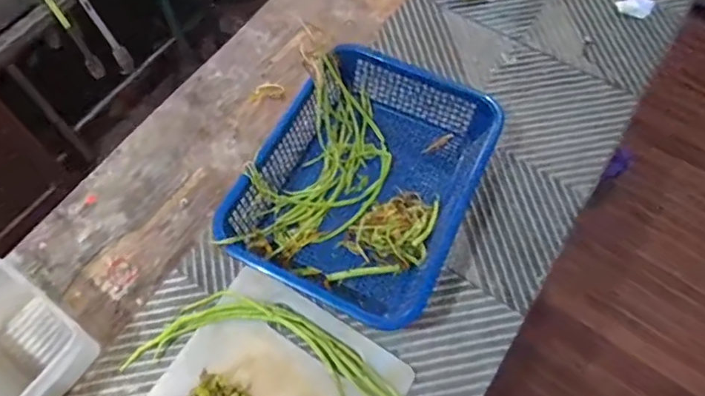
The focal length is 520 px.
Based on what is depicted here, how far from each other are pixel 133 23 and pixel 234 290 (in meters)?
1.115

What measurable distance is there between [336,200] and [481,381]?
28.3cm

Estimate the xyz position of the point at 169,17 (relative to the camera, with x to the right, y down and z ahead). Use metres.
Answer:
(-0.523, -0.517, 1.472)

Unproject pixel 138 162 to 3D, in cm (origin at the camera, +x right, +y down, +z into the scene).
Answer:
(-30.5, -5.1, 73.7)

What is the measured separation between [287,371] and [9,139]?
1152mm

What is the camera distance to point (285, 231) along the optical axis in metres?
0.678

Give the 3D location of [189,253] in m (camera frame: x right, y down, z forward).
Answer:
(-0.215, 0.073, 0.687)

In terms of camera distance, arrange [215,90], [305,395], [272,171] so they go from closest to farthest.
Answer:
[305,395] → [272,171] → [215,90]

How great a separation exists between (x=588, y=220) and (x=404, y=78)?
0.301 meters

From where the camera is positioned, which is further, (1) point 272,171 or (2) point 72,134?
(2) point 72,134

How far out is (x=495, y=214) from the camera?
2.339ft

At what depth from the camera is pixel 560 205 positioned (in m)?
0.726

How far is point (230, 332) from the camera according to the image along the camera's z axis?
2.084 feet

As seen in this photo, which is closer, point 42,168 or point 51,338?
point 51,338

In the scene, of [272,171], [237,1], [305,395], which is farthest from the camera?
[237,1]

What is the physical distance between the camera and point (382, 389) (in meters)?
0.607

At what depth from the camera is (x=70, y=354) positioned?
55.6 centimetres

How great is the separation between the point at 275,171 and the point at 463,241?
265 millimetres

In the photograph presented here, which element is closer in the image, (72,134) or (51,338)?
(51,338)

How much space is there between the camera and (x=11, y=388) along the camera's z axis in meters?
0.621

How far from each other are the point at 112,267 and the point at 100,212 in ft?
0.268

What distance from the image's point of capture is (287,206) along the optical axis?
692 millimetres

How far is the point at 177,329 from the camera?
0.628m
